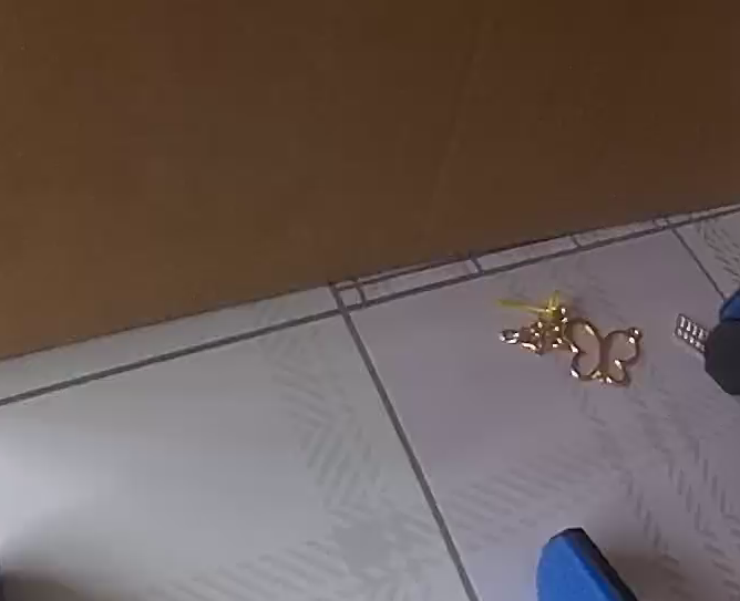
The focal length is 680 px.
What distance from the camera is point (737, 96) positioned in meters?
0.146

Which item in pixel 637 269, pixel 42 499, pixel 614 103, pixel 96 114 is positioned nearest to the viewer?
pixel 96 114

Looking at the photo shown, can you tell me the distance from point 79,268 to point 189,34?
51mm

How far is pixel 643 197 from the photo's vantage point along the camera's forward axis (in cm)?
16.9

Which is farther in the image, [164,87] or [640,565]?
[640,565]

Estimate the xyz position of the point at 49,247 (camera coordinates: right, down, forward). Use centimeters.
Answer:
(-5.5, -1.0, 10.9)

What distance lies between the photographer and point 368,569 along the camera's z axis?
0.115m

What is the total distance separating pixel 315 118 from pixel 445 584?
0.277ft

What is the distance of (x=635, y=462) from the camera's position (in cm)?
13.6

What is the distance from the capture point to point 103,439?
122 mm

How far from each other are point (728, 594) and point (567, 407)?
0.055 metres

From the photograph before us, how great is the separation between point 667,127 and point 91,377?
0.461 ft

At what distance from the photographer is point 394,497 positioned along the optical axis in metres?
0.124

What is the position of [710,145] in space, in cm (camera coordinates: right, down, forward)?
(9.0, -4.1, 16.0)

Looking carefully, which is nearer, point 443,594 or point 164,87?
point 164,87

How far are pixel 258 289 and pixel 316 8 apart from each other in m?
0.066

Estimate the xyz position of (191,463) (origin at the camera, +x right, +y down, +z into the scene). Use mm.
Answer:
(-33, 31, 122)

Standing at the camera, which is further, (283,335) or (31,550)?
(283,335)

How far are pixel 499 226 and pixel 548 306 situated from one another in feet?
0.072

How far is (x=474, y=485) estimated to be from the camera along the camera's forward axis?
12.8 centimetres

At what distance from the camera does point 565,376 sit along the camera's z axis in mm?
147

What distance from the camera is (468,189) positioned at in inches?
5.53

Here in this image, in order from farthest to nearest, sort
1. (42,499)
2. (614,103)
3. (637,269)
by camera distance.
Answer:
1. (637,269)
2. (614,103)
3. (42,499)
